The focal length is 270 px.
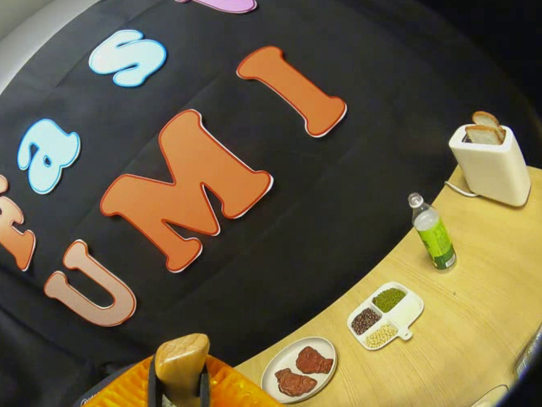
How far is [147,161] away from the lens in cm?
58.7

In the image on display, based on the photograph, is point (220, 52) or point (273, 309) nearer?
point (220, 52)

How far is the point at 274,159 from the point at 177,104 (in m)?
0.285

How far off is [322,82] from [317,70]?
4.1 cm

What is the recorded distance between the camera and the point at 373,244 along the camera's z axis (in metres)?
0.714

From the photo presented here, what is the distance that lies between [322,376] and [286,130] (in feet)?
2.139

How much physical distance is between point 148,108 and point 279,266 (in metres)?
0.576

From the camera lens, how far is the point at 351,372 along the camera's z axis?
0.432 m

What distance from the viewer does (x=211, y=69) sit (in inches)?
23.33

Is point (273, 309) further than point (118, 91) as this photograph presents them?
Yes

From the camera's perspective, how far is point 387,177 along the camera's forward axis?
2.300 ft

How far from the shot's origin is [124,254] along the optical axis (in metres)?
0.600

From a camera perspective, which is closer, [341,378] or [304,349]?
[341,378]

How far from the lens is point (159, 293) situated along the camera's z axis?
2.064ft

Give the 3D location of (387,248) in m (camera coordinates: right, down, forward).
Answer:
(0.365, 0.130, 0.724)

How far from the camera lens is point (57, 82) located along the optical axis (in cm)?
51.7

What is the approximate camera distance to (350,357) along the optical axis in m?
0.474

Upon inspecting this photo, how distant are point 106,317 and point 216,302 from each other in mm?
381

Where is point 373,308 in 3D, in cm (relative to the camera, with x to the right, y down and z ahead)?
(27.5, 26.5, 56.4)

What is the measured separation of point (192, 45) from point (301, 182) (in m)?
0.509

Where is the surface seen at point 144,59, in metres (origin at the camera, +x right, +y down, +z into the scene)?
(-0.288, -0.470, 0.557)
